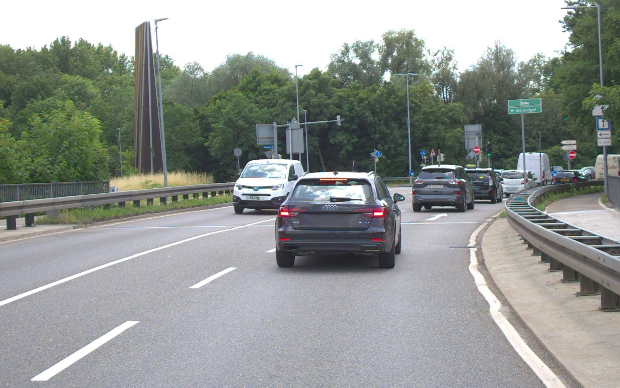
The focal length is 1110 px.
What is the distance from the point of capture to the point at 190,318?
37.1 feet

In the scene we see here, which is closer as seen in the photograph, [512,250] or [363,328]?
[363,328]

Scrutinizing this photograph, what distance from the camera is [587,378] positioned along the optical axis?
7.72 meters

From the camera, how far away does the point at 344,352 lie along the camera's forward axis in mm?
9276

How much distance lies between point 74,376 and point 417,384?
97.4 inches

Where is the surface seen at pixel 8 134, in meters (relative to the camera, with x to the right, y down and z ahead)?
(-11.10, -2.06, 41.00)

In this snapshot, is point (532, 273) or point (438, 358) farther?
point (532, 273)

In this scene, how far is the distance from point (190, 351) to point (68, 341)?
4.08 feet

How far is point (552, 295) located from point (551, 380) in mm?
4465

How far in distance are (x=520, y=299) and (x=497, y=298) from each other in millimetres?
442

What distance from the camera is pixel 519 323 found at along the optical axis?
35.2 feet

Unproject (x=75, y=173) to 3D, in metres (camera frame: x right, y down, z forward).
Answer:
(-7.85, -0.55, 37.40)

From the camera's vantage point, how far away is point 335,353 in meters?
9.10

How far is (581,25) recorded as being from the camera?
215 ft

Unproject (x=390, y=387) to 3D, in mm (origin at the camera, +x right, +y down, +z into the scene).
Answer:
(577, 1374, 7763)

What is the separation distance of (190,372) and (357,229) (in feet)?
24.2

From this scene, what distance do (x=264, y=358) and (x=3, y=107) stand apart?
33.4m

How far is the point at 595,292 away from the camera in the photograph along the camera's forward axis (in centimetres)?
1163

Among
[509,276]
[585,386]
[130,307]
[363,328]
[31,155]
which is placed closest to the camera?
[585,386]

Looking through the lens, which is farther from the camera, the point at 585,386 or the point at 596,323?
the point at 596,323

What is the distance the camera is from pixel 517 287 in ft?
44.1

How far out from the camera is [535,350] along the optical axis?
362 inches

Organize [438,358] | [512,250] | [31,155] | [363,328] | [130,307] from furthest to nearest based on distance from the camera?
[31,155] → [512,250] → [130,307] → [363,328] → [438,358]
